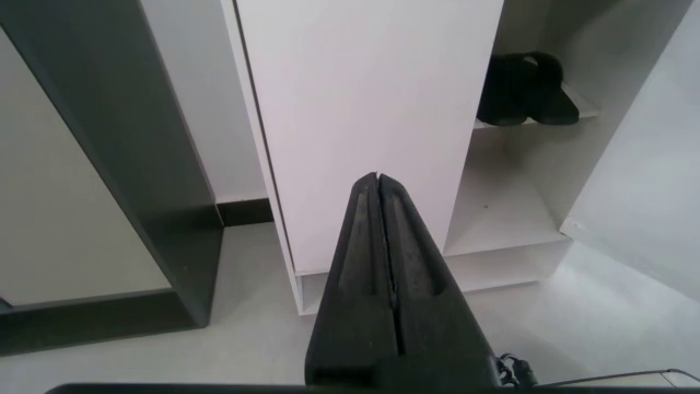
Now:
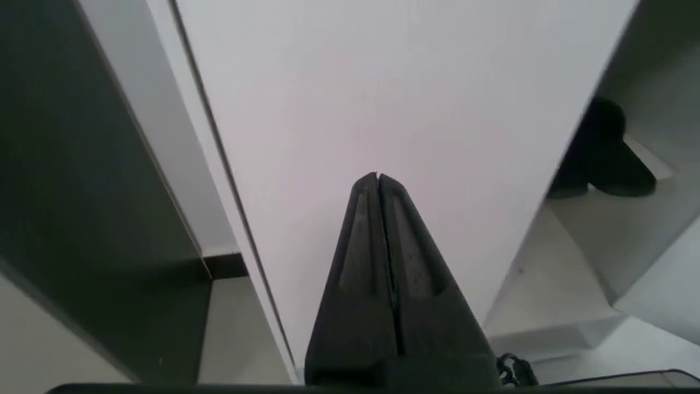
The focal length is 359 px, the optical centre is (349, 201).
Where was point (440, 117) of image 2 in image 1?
[394, 37]
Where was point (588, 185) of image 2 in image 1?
[528, 118]
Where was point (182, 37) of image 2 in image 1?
out of view
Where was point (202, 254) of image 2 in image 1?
[216, 201]
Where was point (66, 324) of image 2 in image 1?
[123, 213]
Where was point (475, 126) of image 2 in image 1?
[419, 44]
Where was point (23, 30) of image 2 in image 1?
out of view
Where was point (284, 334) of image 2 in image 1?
[287, 240]
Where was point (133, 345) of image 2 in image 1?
[167, 249]
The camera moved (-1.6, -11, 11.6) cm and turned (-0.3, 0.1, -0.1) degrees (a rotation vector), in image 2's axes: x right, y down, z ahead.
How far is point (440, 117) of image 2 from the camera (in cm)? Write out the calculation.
Same point in image 1: (394, 37)
Lens distortion: small
Corrected for the turn = (394, 37) rotated by (0.3, -0.1, 0.1) degrees = (394, 35)
Parallax in y = 35 - 117 = -82 px
Pixels from centre = 35 - 201 = -166 px
Depth = (focal length * move down - pixels from centre * move ahead) / parallax = (359 * (-11) - (-166) * 11.6) / (-82) = (-3949 - (-1925.6)) / (-82) = -2023.4 / (-82) = 24.7 cm
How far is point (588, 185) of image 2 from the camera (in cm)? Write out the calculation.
Same point in image 1: (528, 118)
Lens distortion: small
Corrected for the turn = (528, 118) rotated by (0.3, -0.1, 0.1) degrees = (528, 116)
Parallax in y = 116 - 185 = -69 px
Pixels from centre = 116 - 201 = -85 px
Depth = (focal length * move down - pixels from centre * move ahead) / parallax = (359 * (-11) - (-85) * 11.6) / (-69) = (-3949 - (-986)) / (-69) = -2963 / (-69) = 42.9 cm
